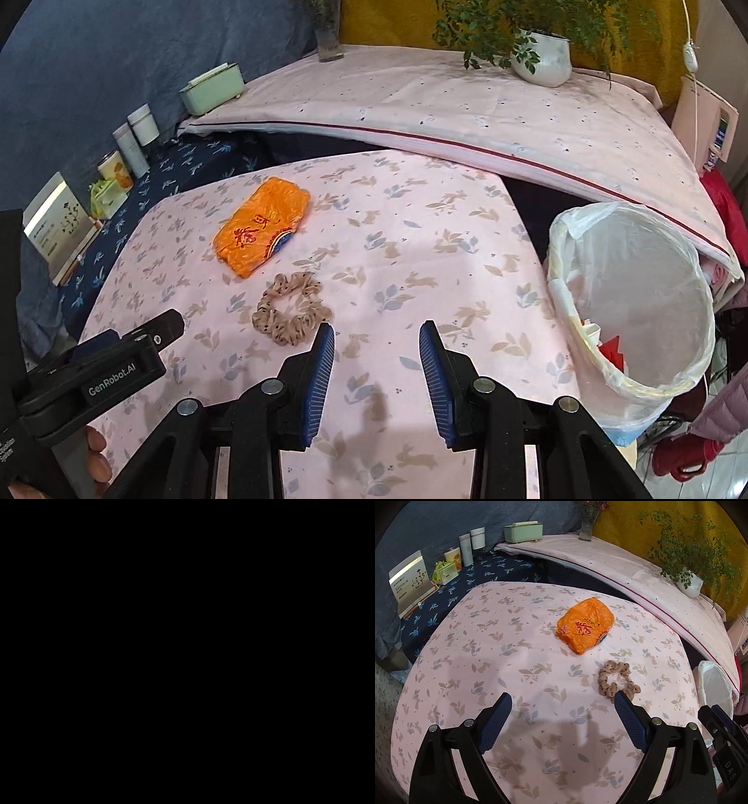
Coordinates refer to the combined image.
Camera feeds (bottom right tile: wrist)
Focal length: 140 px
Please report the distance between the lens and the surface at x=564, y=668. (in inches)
About 9.2 in from the camera.
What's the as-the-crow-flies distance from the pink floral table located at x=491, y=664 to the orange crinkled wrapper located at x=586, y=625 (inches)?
I'd say 7.2 in.
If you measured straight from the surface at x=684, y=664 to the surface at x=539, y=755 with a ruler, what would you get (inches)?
That's roughly 14.6 in.
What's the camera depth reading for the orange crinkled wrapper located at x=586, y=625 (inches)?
It's 10.2 in away.
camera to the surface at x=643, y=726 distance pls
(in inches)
About 2.6 in from the camera.
